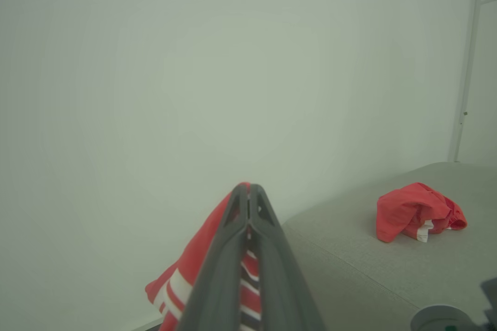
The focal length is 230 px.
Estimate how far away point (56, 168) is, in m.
0.475
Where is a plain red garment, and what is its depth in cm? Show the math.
Position in the image: (411, 212)
Edge pixels: (406, 185), (426, 241)
Size in the image = √((426 − 406)² + (241 − 185)²) = 59 px
Real size ≈ 12.8 cm
Depth = focal length × real size / size in the image = 230 × 12.8 / 59 = 49.9 cm
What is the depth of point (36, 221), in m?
0.478
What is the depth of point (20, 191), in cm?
45.0
